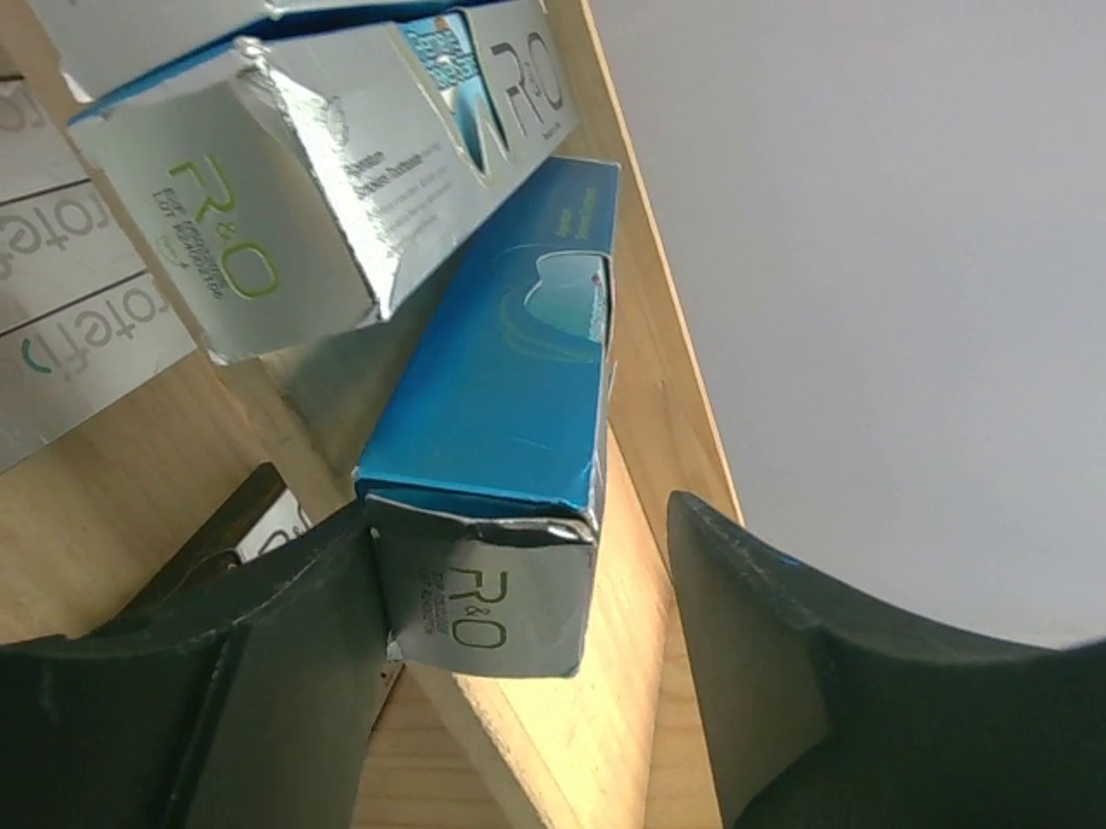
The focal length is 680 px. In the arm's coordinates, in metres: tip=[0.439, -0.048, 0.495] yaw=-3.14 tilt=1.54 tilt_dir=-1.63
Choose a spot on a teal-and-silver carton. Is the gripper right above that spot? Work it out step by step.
Teal-and-silver carton: at (502, 372)
Spot straight below the gripper: (528, 503)
Error right in the picture ≈ -0.028 m
Error up in the picture ≈ 0.013 m
Picture right, in the arm's axes = (cos(yaw), sin(yaw)) = (cos(-3.14), sin(-3.14)) = (-1.000, -0.002)
Picture up, in the arm's axes = (-sin(yaw), cos(yaw)) = (0.002, -1.000)
Move = error right × picture right + error up × picture up = -0.028 × (-1.000, -0.002) + 0.013 × (0.002, -1.000) = (0.028, -0.013) m
Target = tip + move = (0.439, -0.048) + (0.028, -0.013) = (0.467, -0.061) m
Distance to move = √(0.028² + (-0.013)²) = 0.031 m
Lined up (within 0.02 m)? 0.031 ≥ 0.02, so no
